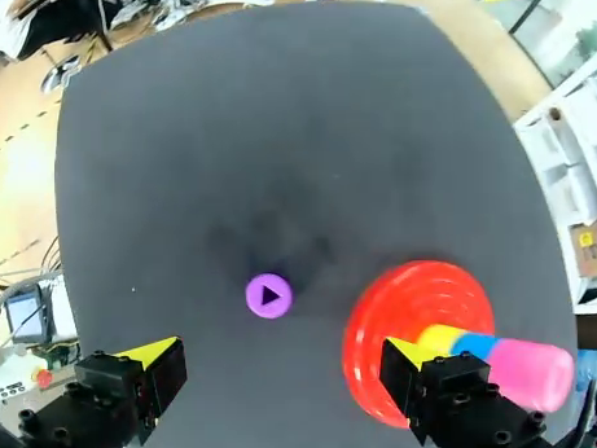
What's the distance from my viewpoint to the purple cylinder at <268, 295>?
a: 190 mm b: 48 mm c: 96 mm d: 24 mm
a
I need to know which of the spot at <140, 398> and the spot at <184, 127> is farther from the camera.
a: the spot at <140, 398> b: the spot at <184, 127>
b
Where along the depth axis is the spot at <341, 175>, counting from the camera?
a: 269 mm b: 410 mm
a
